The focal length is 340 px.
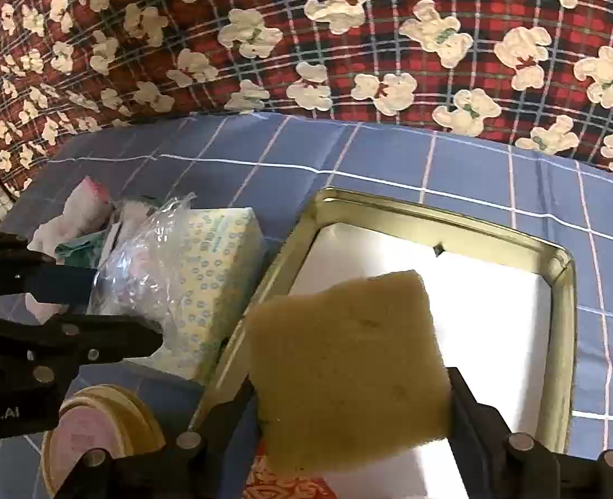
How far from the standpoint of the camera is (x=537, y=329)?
0.196 metres

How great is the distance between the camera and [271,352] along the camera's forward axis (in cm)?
10.3

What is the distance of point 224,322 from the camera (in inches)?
8.54

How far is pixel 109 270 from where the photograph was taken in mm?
137

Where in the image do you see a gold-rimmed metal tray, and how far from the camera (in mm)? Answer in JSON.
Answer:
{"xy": [565, 292], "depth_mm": 181}

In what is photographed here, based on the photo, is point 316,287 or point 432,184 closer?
point 316,287

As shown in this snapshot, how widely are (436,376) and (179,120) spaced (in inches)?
20.15

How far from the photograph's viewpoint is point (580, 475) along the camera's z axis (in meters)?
0.047

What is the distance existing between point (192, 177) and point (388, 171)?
22.1cm

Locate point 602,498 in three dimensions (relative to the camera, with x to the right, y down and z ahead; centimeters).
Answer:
(6.1, 5.2, 3.6)

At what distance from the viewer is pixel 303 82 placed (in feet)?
1.243

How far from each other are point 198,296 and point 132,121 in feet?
1.516

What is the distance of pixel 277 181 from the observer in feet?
1.139

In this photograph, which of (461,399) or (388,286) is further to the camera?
(388,286)

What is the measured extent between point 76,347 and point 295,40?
353mm

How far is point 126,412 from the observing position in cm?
17.7

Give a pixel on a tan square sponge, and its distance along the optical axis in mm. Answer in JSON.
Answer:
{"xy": [349, 369], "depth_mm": 97}

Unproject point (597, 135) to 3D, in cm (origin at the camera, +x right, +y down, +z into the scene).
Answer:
(32.3, -14.5, 26.8)

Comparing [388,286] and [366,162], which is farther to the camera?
[366,162]
